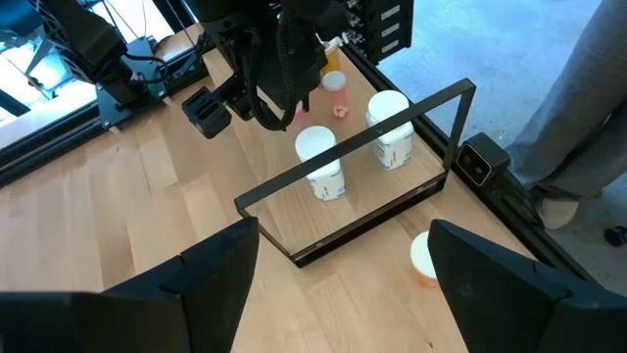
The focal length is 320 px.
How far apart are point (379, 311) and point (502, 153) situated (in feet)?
0.71

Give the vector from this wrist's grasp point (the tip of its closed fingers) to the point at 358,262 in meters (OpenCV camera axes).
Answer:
(0.039, 0.077, 0.262)

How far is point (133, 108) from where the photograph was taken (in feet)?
1.83

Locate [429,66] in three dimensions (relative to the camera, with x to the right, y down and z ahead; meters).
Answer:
(0.553, -0.555, 1.542)

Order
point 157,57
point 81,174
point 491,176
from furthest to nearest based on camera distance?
1. point 157,57
2. point 81,174
3. point 491,176

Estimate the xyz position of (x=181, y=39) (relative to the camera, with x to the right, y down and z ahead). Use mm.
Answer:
(-282, -293, 659)

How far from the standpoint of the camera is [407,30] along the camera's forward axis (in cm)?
71.9

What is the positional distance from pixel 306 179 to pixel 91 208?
0.36 m

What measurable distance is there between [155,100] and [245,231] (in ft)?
1.83

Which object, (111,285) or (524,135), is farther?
(524,135)

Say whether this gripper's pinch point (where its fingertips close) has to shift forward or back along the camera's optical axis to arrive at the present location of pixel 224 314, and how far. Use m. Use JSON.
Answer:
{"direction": "back", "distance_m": 0.030}

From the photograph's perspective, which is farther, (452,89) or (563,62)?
(563,62)

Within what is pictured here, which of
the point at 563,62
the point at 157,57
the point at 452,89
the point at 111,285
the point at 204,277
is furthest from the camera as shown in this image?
the point at 563,62

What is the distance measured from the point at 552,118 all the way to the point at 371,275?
0.74m

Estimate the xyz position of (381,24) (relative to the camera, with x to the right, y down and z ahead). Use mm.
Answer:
(142, -339, 686)

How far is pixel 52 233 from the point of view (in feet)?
1.59

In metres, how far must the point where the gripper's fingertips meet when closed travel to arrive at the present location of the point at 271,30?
0.21

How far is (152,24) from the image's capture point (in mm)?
810

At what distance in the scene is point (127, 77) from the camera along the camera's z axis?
53.8 cm

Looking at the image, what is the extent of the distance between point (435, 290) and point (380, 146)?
0.544 feet

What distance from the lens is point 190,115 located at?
300mm

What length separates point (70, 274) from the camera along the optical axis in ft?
1.46

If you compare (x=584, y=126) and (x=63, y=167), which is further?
(x=584, y=126)

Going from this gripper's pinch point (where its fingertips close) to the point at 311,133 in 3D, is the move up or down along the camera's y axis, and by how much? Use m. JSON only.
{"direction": "up", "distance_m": 0.064}

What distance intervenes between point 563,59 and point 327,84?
1566 millimetres

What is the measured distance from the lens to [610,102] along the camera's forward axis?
2.282ft

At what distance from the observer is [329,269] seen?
1.228 feet
